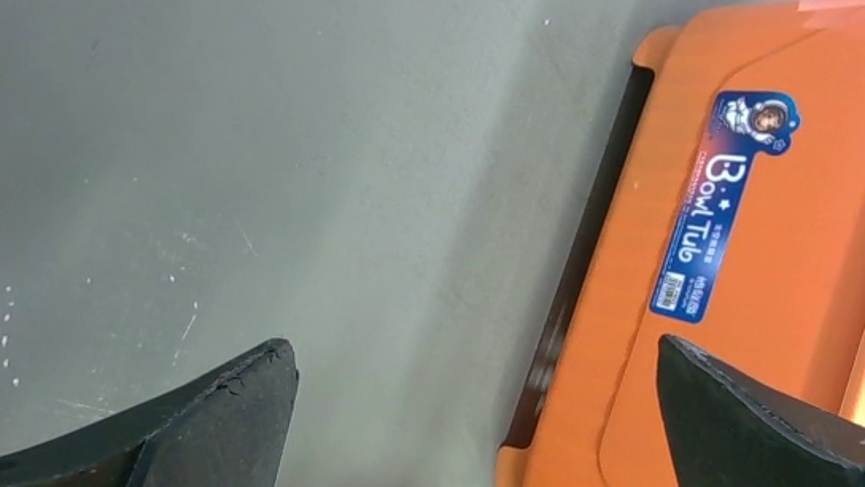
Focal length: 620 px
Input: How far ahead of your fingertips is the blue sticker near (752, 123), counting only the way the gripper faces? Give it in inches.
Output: 6.7 in
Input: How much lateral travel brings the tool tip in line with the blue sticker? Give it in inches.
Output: Right: 5.3 in
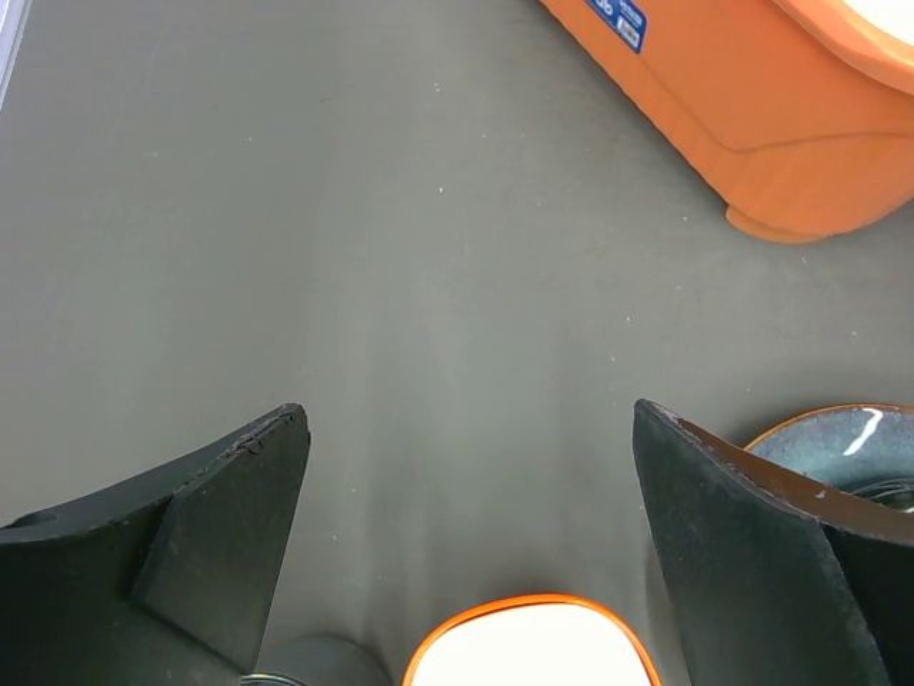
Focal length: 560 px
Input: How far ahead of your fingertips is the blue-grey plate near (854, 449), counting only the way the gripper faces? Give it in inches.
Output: 2.8 in
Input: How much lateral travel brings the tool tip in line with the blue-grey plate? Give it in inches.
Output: Right: 8.3 in
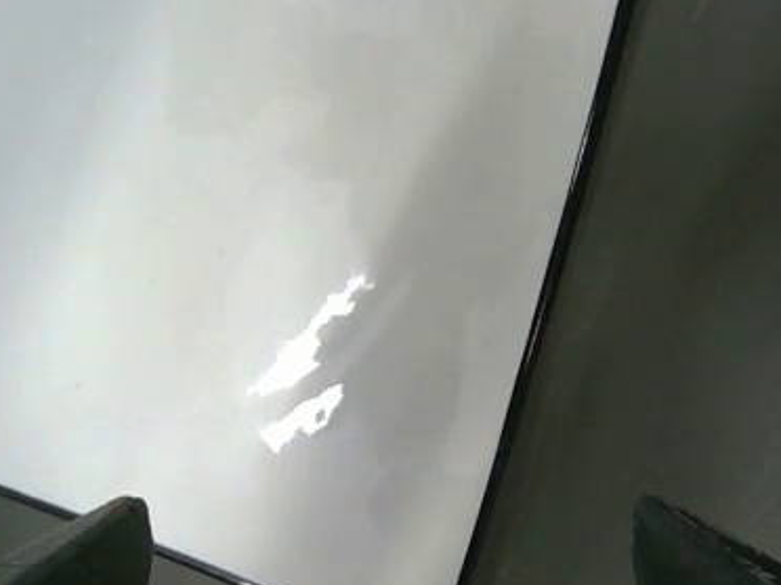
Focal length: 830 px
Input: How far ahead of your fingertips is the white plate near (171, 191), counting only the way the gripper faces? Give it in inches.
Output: 3.5 in
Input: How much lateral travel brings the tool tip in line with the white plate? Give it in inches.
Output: Left: 2.2 in
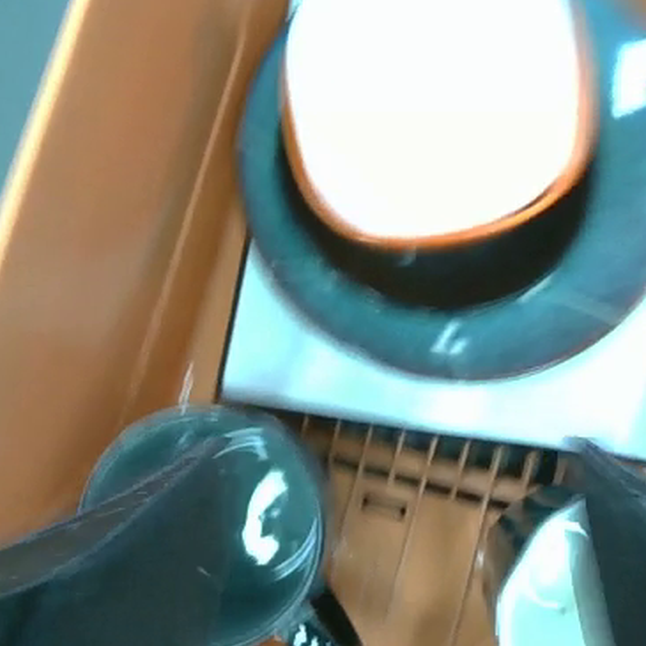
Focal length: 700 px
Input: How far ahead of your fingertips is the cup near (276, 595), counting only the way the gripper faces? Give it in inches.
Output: 0.6 in
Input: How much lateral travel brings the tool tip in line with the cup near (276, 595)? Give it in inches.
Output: Left: 1.8 in
